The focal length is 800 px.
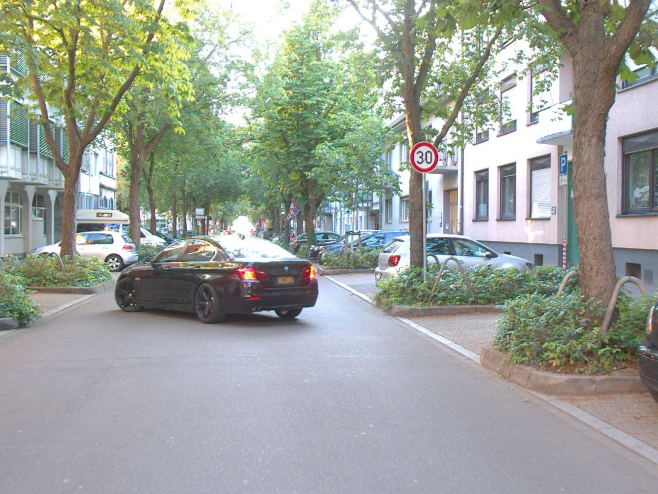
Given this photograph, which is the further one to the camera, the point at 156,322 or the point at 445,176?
the point at 445,176

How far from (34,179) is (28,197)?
3.13m

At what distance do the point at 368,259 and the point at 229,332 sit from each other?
1759 centimetres

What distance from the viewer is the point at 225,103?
130 feet

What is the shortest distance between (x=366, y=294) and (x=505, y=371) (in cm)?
1087

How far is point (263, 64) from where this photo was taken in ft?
110

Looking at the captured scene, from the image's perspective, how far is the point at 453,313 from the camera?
15.0 metres

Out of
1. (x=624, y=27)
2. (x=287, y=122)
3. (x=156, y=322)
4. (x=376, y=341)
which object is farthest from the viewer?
(x=287, y=122)

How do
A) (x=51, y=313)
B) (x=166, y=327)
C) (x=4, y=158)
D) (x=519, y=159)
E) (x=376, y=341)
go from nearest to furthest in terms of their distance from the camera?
(x=376, y=341) → (x=166, y=327) → (x=51, y=313) → (x=519, y=159) → (x=4, y=158)

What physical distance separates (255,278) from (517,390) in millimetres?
5987

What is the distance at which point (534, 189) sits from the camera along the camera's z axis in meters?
26.6

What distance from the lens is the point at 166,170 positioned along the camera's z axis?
151 feet

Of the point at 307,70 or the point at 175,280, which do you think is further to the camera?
the point at 307,70

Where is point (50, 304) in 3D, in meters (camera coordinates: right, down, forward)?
(-5.92, 1.17, 17.27)

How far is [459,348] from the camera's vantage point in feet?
35.8

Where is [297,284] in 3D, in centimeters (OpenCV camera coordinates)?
(-52, 59, 1334)

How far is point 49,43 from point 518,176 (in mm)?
15920

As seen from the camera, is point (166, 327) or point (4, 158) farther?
point (4, 158)

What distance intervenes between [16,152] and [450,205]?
63.9 ft

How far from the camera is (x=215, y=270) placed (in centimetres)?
1341

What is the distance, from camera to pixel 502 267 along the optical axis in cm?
1726

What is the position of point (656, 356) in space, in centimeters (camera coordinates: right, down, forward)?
(273, 87, 664)

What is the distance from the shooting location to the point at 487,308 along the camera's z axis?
15111 millimetres
